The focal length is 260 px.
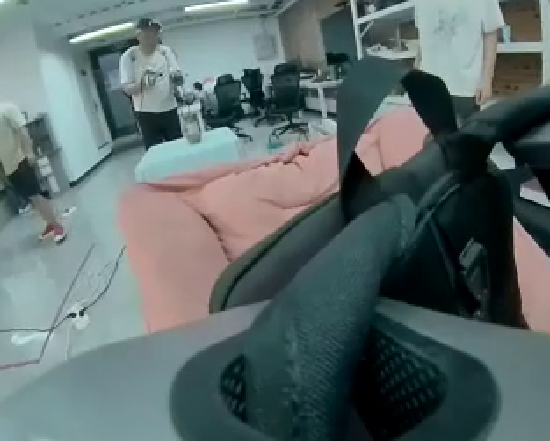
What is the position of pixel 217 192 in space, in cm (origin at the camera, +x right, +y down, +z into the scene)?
(-9.4, -4.4, 43.1)

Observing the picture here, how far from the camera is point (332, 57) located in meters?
3.316

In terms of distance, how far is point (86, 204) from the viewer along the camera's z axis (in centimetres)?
323.3

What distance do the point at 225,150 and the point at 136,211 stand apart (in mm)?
1228

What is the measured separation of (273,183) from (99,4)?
210.93 inches

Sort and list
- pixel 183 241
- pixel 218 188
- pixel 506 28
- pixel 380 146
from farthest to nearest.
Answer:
pixel 506 28, pixel 380 146, pixel 218 188, pixel 183 241

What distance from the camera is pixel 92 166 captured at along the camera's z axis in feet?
15.742

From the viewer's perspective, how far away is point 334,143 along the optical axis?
1.619 ft

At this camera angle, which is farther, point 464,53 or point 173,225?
point 464,53

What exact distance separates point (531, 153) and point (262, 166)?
40.5cm

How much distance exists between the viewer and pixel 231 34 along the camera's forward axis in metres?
4.547

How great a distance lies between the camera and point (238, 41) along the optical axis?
4.606 metres

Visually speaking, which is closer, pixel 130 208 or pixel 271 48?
pixel 130 208

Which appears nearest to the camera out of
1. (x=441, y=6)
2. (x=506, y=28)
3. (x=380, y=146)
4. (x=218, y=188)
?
(x=218, y=188)

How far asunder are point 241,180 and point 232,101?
165.23 inches

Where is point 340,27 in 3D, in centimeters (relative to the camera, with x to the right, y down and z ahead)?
(80.5, -256.0, 284.3)

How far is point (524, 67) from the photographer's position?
1.288 metres

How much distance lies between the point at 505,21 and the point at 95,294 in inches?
147.78

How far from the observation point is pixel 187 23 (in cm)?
444.0

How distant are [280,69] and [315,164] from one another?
4.230 meters

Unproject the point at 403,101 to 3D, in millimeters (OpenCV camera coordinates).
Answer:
(1180, -1087, 2088)

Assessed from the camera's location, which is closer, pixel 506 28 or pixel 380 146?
pixel 380 146

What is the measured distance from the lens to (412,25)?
6.951 ft
